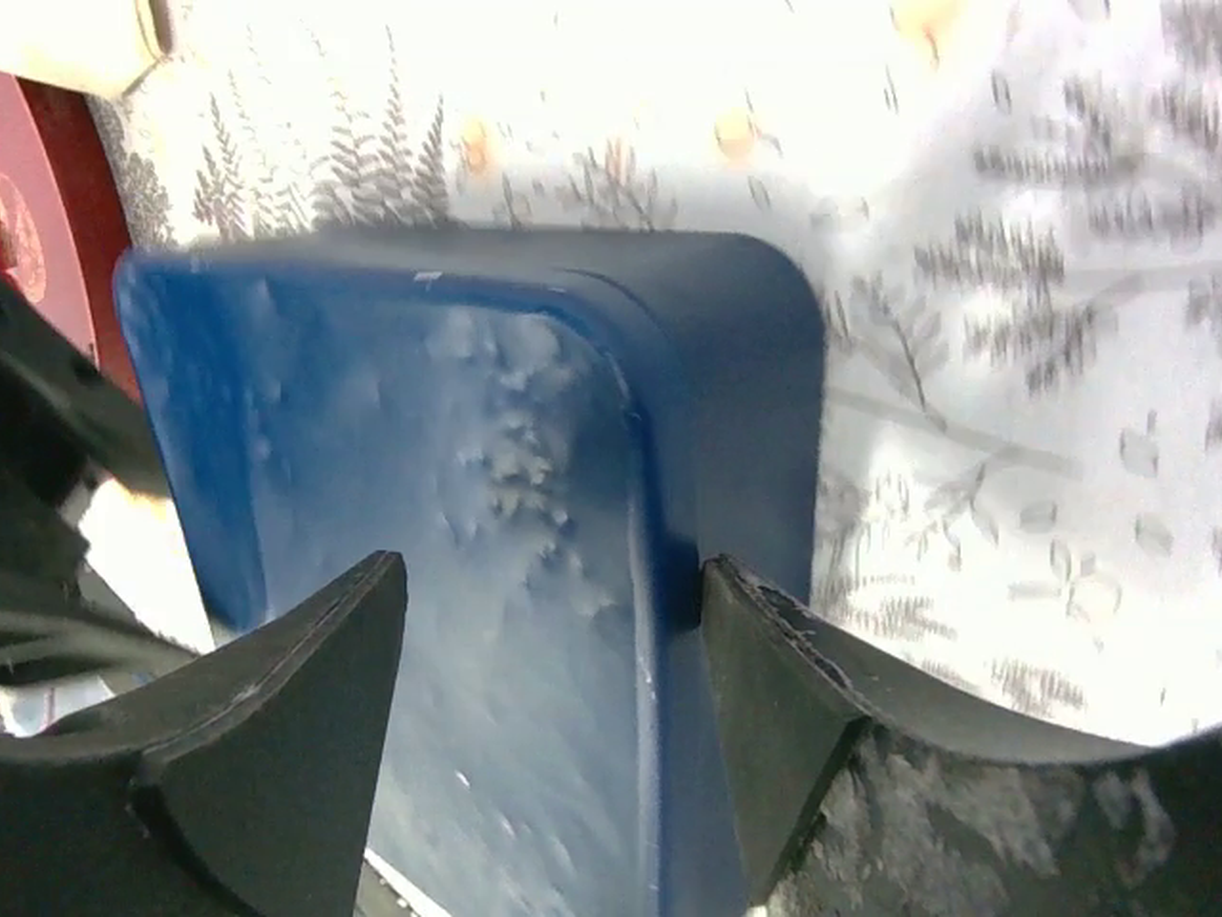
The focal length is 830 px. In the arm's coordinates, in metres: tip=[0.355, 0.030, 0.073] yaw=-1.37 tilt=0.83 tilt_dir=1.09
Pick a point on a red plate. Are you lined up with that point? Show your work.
Red plate: pixel (50, 144)
Going straight down, the gripper lands at: (551, 569)
Offset right in the image ~ -0.316 m
Offset up in the image ~ 0.071 m
Image right, in the arm's axes = (cos(yaw), sin(yaw)) = (cos(-1.37), sin(-1.37)) = (0.199, -0.980)
Image up, in the arm's axes = (-sin(yaw), cos(yaw)) = (0.980, 0.199)
Move = offset right * image right + offset up * image up = -0.316 * (0.199, -0.980) + 0.071 * (0.980, 0.199) = (0.007, 0.324) m
Goal = tip + move = (0.355, 0.030) + (0.007, 0.324) = (0.362, 0.354) m
Distance to move = sqrt(0.007**2 + 0.324**2) = 0.324 m
Lined up (within 0.02 m)? 0.324 >= 0.02, so no
